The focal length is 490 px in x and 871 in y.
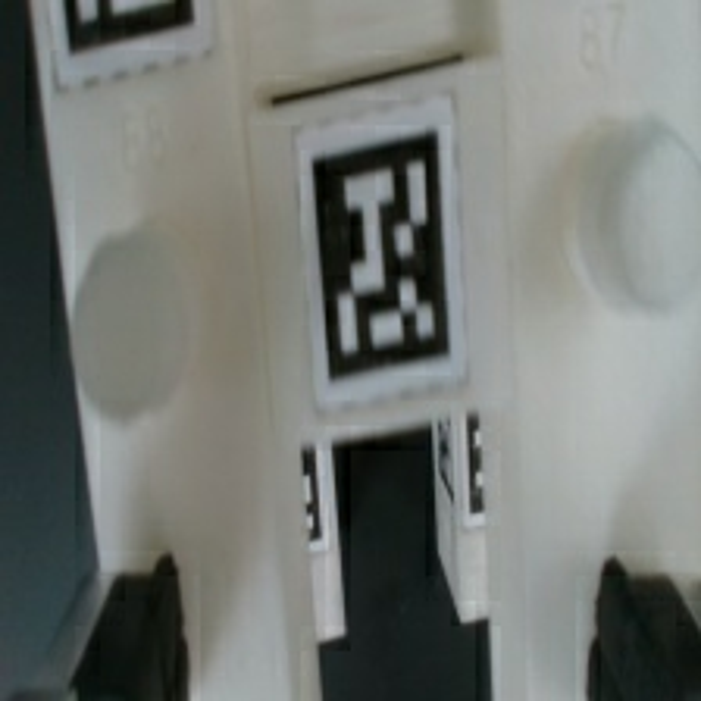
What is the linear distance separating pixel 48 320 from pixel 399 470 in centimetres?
13.4

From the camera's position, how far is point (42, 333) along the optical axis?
0.18 m

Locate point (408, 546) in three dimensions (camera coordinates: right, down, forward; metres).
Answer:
(0.021, 0.045, 0.197)

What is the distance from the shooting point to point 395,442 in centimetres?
19.0

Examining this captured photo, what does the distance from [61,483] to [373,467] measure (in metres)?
0.12

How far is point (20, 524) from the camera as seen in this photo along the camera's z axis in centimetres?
19.5

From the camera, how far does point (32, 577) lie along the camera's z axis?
0.652ft

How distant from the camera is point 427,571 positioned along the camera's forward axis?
0.651ft

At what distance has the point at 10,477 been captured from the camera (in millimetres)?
192

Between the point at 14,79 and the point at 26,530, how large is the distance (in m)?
0.10

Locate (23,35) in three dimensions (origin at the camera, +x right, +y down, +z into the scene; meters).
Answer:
(-0.113, -0.059, 0.168)

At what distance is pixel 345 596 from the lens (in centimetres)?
20.0

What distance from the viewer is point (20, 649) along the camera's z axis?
204 millimetres

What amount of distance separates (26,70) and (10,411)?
0.236 feet

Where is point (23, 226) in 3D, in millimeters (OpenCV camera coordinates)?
(-119, -24, 177)

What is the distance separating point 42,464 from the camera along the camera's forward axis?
7.52 inches
